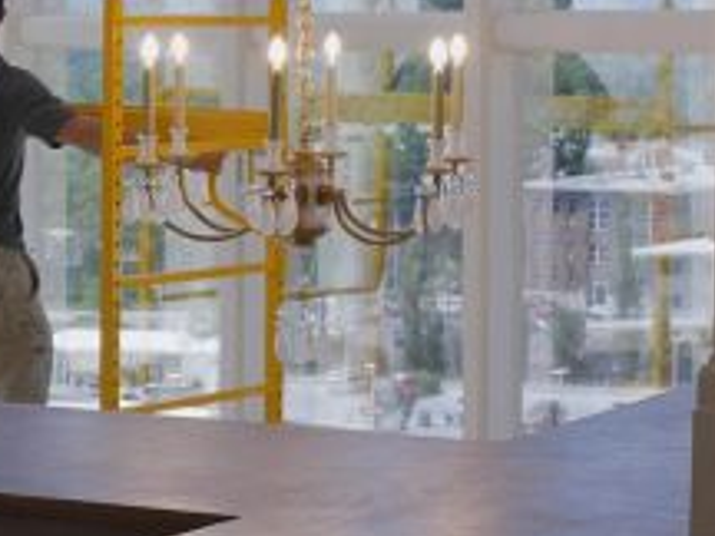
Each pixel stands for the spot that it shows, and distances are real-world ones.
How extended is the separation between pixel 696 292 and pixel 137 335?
1698 mm

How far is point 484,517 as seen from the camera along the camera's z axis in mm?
2928

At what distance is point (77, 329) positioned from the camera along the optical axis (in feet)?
27.8

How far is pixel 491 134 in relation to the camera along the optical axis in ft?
25.5

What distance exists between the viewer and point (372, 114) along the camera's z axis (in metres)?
7.97

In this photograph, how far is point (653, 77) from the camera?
7.62 metres

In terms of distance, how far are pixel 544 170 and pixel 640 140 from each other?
31 centimetres

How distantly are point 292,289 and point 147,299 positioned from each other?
1.82 feet

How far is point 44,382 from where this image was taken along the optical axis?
712cm

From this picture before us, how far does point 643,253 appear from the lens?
7704mm

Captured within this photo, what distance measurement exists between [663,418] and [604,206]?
3.98 meters

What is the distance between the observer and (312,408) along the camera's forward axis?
811cm

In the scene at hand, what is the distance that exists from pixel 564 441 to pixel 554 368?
4.38 metres

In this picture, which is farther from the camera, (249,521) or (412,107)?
(412,107)

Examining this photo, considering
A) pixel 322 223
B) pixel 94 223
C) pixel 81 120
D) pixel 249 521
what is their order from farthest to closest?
1. pixel 94 223
2. pixel 81 120
3. pixel 322 223
4. pixel 249 521

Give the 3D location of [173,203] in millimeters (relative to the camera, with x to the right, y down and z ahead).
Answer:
(-415, -146, 6255)

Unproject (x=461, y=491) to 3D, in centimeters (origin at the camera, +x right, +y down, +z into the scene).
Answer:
(12, 25, 309)

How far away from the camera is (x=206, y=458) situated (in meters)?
3.26

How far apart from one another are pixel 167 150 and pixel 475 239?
8.56 feet

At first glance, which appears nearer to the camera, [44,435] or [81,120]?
[44,435]

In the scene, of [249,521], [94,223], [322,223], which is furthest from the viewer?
[94,223]

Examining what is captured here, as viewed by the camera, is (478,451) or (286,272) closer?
(478,451)

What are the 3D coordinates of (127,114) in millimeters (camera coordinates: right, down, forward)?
(-578, -387, 6952)
